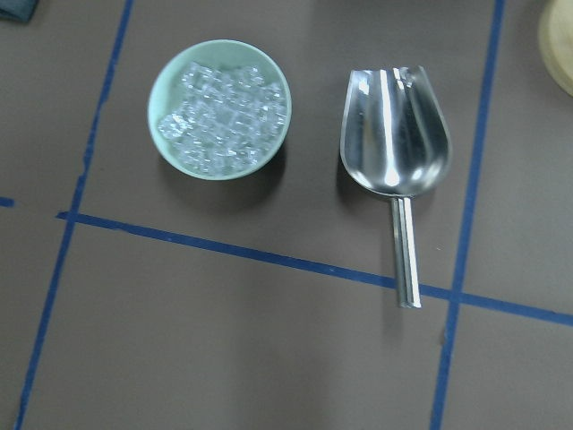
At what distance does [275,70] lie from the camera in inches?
15.17

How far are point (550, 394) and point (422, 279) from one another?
0.15 meters

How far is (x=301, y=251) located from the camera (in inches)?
16.34

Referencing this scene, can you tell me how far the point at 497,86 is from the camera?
16.37 inches

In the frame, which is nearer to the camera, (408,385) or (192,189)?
(408,385)

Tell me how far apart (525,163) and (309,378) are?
0.30m

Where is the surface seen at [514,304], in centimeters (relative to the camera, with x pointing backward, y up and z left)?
(-38.6, -8.5, -21.2)

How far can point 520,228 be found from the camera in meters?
0.40

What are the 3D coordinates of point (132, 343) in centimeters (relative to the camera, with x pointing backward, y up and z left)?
(-42.1, -13.2, 15.7)

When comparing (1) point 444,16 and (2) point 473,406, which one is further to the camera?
(1) point 444,16

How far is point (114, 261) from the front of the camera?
17.15 inches

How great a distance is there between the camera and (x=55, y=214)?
450mm

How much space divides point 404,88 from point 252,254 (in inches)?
8.77

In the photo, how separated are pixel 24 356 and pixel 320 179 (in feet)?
1.18

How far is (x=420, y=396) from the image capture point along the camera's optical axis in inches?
15.14

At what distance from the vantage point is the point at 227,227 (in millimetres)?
427

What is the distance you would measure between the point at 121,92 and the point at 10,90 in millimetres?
137

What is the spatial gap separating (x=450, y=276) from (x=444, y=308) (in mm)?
31

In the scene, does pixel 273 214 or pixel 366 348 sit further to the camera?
pixel 273 214

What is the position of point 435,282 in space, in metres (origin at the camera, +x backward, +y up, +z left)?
(-0.397, -0.066, -0.142)

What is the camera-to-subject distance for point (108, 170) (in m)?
0.45
